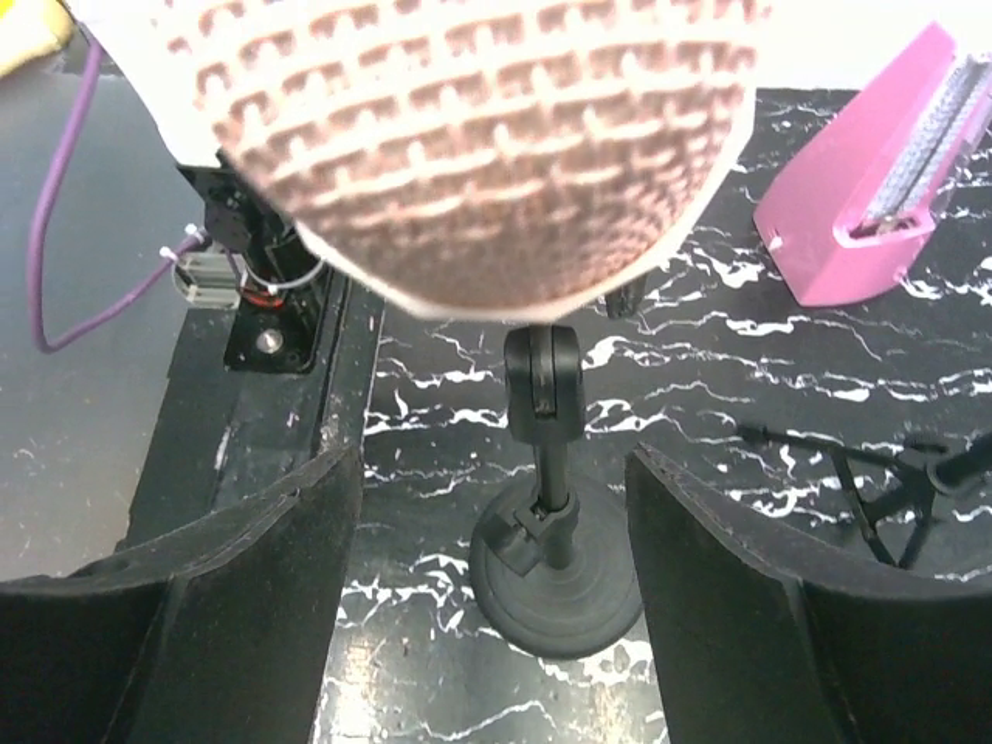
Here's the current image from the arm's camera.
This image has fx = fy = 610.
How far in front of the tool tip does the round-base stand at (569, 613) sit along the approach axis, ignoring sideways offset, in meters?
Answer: 0.055
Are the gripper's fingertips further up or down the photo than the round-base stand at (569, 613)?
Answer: up
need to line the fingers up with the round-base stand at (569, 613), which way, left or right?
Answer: right
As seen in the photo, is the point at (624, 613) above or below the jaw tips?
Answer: below
